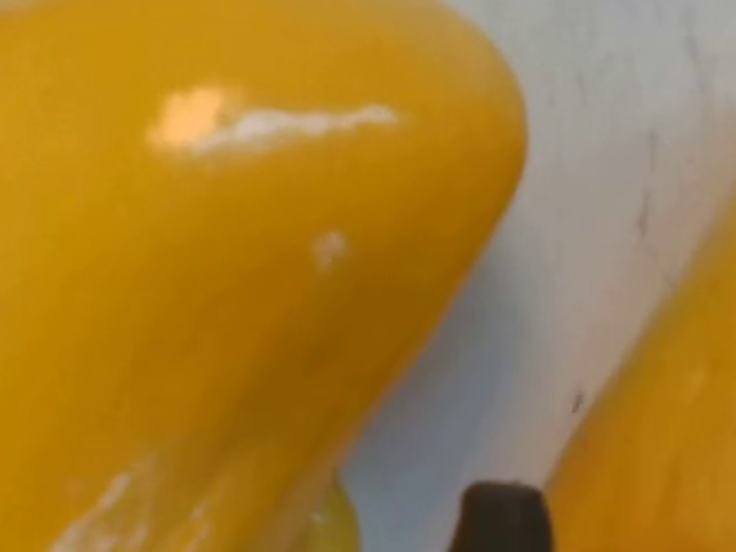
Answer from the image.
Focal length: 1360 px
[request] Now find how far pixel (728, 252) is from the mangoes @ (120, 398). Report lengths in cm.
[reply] 6 centimetres
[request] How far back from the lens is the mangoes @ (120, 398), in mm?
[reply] 122 millimetres
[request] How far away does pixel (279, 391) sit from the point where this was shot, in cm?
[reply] 13 centimetres
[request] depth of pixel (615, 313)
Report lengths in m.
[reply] 0.17 metres
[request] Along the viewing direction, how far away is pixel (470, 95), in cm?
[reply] 13 centimetres
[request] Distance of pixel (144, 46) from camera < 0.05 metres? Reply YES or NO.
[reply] NO
